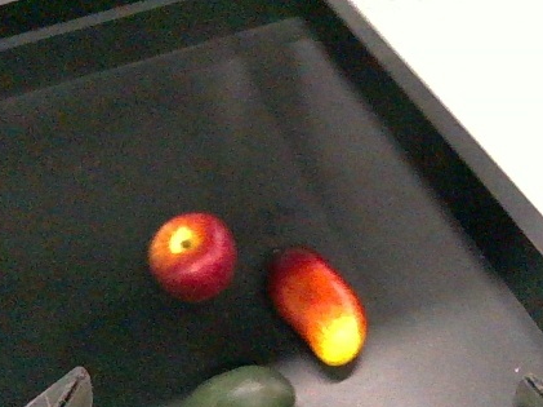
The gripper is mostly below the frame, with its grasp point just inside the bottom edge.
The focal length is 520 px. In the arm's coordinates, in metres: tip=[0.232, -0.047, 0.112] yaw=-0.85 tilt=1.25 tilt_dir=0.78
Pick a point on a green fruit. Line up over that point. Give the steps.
Green fruit: at (236, 405)
Going straight down, the gripper lands: below the picture
Gap right in the picture ~ -0.062 m
Gap up in the picture ~ 0.129 m
Picture right, in the arm's axes = (cos(yaw), sin(yaw)) = (cos(-0.85), sin(-0.85)) = (0.660, -0.751)
Picture up, in the arm's axes = (-sin(yaw), cos(yaw)) = (0.751, 0.660)
Move = gap right * picture right + gap up * picture up = -0.062 * (0.660, -0.751) + 0.129 * (0.751, 0.660) = (0.056, 0.132) m
Target = tip + move = (0.232, -0.047) + (0.056, 0.132) = (0.288, 0.085) m
Length of the move = sqrt(0.056**2 + 0.132**2) = 0.143 m
Lined up already (within 0.02 m)? 0.143 >= 0.02, so no
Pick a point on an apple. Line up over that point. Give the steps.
Apple: at (191, 256)
Going straight down, the gripper lands: below the picture
Gap right in the picture ~ -0.102 m
Gap up in the picture ~ 0.258 m
Picture right, in the arm's axes = (cos(yaw), sin(yaw)) = (cos(-0.85), sin(-0.85)) = (0.660, -0.751)
Picture up, in the arm's axes = (-sin(yaw), cos(yaw)) = (0.751, 0.660)
Move = gap right * picture right + gap up * picture up = -0.102 * (0.660, -0.751) + 0.258 * (0.751, 0.660) = (0.126, 0.247) m
Target = tip + move = (0.232, -0.047) + (0.126, 0.247) = (0.358, 0.200) m
Length of the move = sqrt(0.126**2 + 0.247**2) = 0.277 m
Lined up already (within 0.02 m)? 0.277 >= 0.02, so no
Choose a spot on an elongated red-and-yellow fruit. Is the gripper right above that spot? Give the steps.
Elongated red-and-yellow fruit: at (317, 305)
Going straight down, the gripper lands: below the picture
Gap right in the picture ~ 0.003 m
Gap up in the picture ~ 0.218 m
Picture right, in the arm's axes = (cos(yaw), sin(yaw)) = (cos(-0.85), sin(-0.85)) = (0.660, -0.751)
Picture up, in the arm's axes = (-sin(yaw), cos(yaw)) = (0.751, 0.660)
Move = gap right * picture right + gap up * picture up = 0.003 * (0.660, -0.751) + 0.218 * (0.751, 0.660) = (0.166, 0.142) m
Target = tip + move = (0.232, -0.047) + (0.166, 0.142) = (0.398, 0.095) m
Length of the move = sqrt(0.166**2 + 0.142**2) = 0.218 m
Lined up (within 0.02 m)? 0.218 >= 0.02, so no
